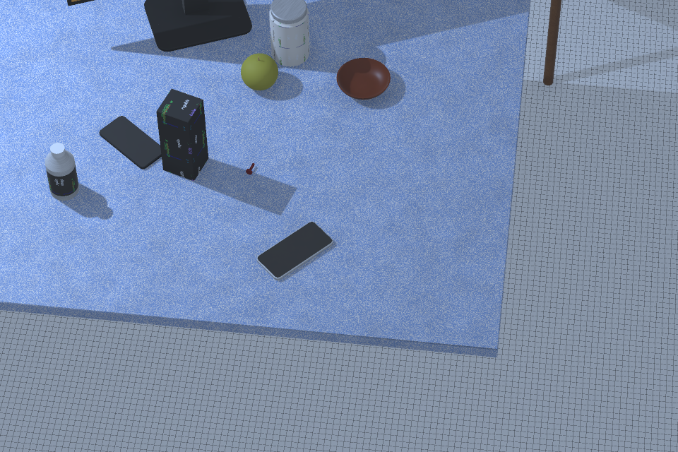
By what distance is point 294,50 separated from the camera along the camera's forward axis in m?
4.77

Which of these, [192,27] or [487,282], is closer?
[487,282]

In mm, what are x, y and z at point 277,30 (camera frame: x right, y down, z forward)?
(-133, -426, 4725)

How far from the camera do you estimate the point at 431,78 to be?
188.58 inches

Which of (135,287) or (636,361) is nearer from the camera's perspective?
(135,287)

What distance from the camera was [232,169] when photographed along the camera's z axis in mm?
4638

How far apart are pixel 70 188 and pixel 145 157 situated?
0.608ft

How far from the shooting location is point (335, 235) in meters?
4.53

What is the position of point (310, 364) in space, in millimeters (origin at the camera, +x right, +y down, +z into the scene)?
(-71, 343, 5392)

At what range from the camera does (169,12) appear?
16.090 feet

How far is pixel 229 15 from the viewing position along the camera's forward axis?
16.067 feet

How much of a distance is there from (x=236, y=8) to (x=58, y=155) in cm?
64.4

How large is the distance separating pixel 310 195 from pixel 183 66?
0.47 m

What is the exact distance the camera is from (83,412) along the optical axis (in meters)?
5.31

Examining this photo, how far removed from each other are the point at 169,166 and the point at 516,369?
1.21 m

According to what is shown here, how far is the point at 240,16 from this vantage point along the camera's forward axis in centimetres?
489.4

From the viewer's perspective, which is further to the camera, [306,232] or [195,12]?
[195,12]
